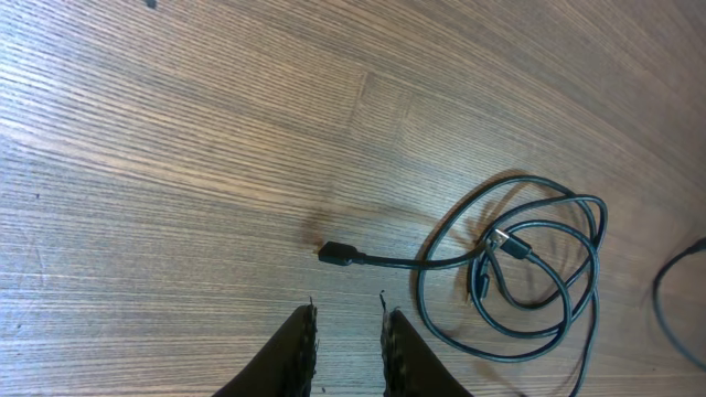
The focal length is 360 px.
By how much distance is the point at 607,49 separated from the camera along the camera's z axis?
321mm

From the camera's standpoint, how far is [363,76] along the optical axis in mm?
227

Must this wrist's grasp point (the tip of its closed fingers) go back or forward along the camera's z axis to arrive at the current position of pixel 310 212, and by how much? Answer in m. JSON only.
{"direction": "forward", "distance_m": 0.135}

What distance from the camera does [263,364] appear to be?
63 mm

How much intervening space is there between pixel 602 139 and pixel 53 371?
0.457 metres

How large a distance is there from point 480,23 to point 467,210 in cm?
13.9

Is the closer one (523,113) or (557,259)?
(523,113)

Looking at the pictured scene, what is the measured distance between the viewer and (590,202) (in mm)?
360

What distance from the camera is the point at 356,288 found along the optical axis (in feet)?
0.849

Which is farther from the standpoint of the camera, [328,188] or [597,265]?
[597,265]

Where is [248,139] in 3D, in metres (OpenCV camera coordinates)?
(-0.060, -0.034, 0.205)

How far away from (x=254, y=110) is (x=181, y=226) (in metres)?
0.077

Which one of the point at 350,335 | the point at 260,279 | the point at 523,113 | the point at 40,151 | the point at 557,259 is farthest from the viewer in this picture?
the point at 557,259

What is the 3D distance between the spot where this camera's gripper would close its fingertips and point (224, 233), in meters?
0.138

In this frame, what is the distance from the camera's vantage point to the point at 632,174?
38.1 centimetres

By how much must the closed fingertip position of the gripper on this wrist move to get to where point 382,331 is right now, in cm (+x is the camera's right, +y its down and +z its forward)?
(2.3, 6.9, 18.2)

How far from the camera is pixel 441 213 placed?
0.278 m

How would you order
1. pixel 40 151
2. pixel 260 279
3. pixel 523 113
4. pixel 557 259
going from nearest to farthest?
pixel 40 151 → pixel 260 279 → pixel 523 113 → pixel 557 259

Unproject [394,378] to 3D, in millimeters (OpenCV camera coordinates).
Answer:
(9, 39, 78)

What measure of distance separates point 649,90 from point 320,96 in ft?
1.169

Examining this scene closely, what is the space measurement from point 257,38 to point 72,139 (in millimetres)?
105

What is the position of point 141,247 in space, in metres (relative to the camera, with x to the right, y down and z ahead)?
(-0.115, 0.026, 0.192)

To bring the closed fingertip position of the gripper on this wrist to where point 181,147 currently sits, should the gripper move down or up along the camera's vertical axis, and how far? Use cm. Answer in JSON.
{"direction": "up", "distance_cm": 6.2}

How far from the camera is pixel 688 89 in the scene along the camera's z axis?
393mm

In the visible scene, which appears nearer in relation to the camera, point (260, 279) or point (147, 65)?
point (147, 65)

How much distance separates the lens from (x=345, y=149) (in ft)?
0.761

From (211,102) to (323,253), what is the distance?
0.112 metres
